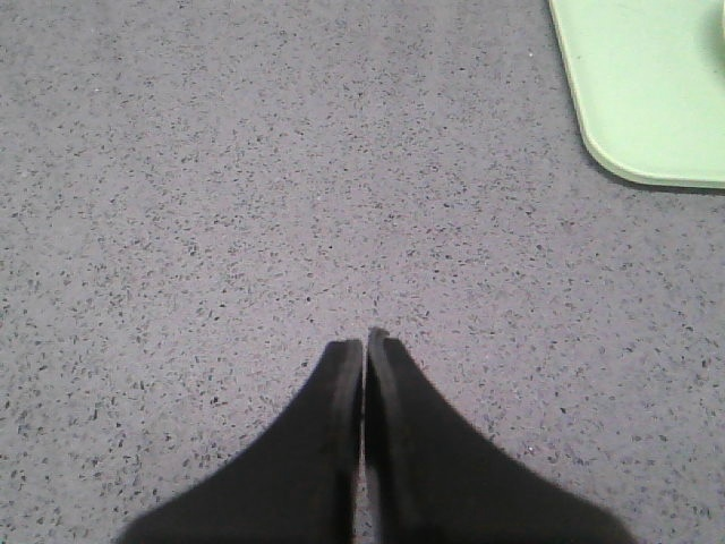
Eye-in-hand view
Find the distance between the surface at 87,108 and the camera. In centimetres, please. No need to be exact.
Roughly 34 cm.

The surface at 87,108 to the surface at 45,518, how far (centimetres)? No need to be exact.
Roughly 23 cm.

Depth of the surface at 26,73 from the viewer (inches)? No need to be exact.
Roughly 14 in.

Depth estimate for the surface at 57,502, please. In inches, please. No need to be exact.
Roughly 8 in.

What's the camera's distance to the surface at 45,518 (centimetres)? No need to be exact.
Roughly 21 cm.

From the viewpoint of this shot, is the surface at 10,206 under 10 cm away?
No.

